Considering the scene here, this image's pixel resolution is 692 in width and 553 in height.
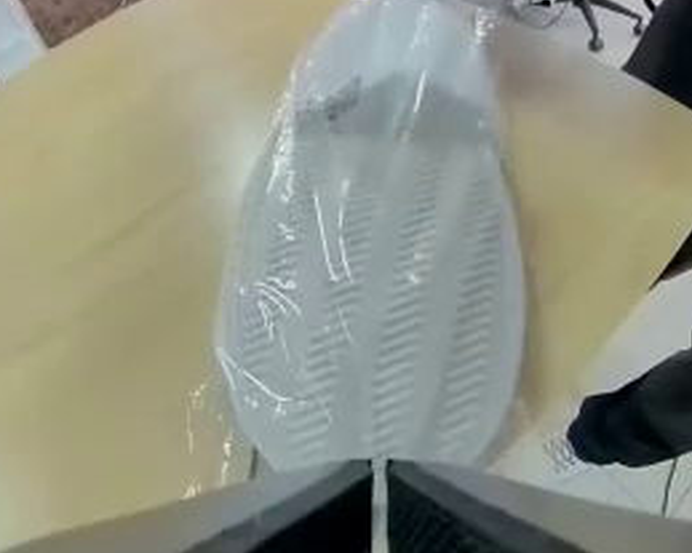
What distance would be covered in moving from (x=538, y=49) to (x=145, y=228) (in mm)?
285

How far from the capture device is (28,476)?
0.144m

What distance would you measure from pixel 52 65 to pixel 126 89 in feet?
0.606

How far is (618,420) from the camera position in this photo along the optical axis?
546 millimetres

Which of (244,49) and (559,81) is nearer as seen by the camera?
(559,81)

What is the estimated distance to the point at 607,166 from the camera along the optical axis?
0.185 meters

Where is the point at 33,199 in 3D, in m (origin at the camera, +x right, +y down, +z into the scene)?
(-0.216, -0.052, 0.241)

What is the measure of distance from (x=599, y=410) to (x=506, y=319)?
0.646 metres

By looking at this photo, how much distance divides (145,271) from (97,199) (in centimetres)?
7.7

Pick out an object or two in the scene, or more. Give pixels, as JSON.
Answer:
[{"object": "ribbed sole", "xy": [378, 228]}]

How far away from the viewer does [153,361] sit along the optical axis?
165mm

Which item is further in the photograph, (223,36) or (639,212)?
(223,36)

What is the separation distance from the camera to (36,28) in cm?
174.2

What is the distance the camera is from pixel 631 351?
2.659 feet

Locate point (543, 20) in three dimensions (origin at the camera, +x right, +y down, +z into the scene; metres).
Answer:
(0.928, -1.230, 1.598)

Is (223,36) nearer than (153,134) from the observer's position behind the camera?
No

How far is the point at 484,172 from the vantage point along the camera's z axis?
0.181 metres

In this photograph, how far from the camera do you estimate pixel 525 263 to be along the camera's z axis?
0.535 ft
